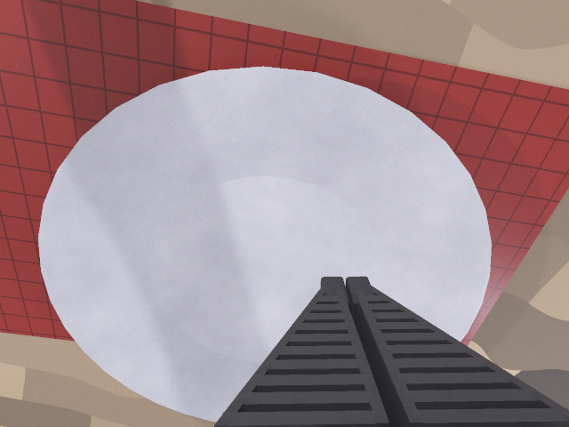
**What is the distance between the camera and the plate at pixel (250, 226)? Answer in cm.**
Somewhere near 19.4 cm.

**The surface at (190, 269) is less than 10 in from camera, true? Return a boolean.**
True

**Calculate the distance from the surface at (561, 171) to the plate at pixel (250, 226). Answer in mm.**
Close to 181 mm.

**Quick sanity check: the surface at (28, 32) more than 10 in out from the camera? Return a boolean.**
False

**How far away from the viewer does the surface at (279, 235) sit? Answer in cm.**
19.7 cm.

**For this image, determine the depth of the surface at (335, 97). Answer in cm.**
Estimated at 14.5 cm.

